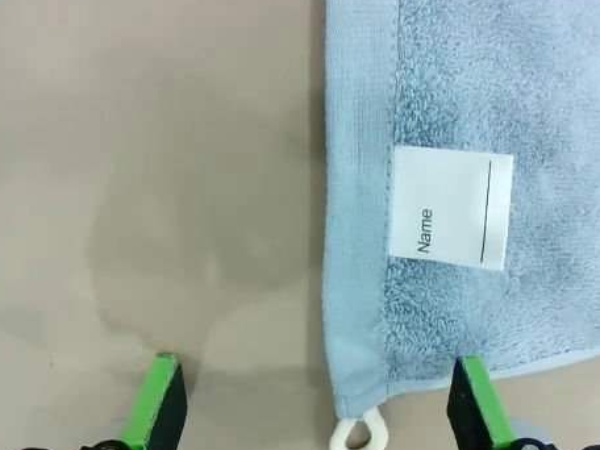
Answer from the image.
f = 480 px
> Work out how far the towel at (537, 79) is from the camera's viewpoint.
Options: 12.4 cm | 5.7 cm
12.4 cm
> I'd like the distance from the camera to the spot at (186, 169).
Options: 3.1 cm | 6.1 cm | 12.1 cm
12.1 cm
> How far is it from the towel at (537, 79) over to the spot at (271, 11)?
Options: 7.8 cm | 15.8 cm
7.8 cm
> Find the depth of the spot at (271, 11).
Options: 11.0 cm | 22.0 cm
11.0 cm
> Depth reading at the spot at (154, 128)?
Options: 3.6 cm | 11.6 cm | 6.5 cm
11.6 cm
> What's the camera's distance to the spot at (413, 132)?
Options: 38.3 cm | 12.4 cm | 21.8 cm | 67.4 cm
12.4 cm
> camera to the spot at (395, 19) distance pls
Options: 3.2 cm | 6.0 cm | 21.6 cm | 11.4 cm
11.4 cm
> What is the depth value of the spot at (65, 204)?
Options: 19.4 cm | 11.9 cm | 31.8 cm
11.9 cm
